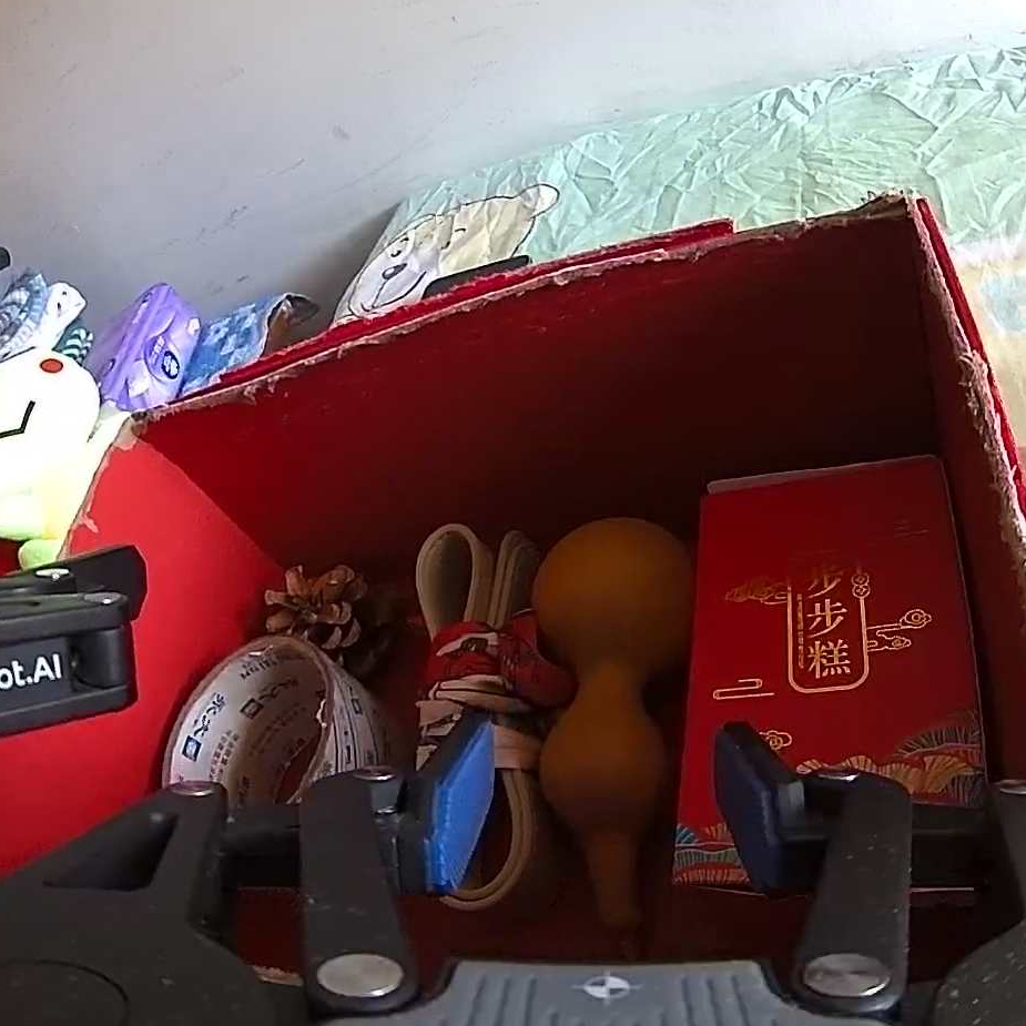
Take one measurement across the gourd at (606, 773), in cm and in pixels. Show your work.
Real size ~ 12.5 cm
Edge pixels: (601, 923), (615, 519)
Apparent size = sqrt((615 - 601)**2 + (923 - 519)**2) = 404 px
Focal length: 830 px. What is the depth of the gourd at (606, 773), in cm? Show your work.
Distance = focal length * real size / apparent size = 830 * 12.5 / 404 = 25.7 cm
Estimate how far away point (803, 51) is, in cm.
51.6
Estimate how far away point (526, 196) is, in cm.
55.2
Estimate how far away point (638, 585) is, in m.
0.252
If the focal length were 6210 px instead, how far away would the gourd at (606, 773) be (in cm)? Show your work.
Distance = focal length * real size / apparent size = 6210 * 12.5 / 404 = 192.1 cm
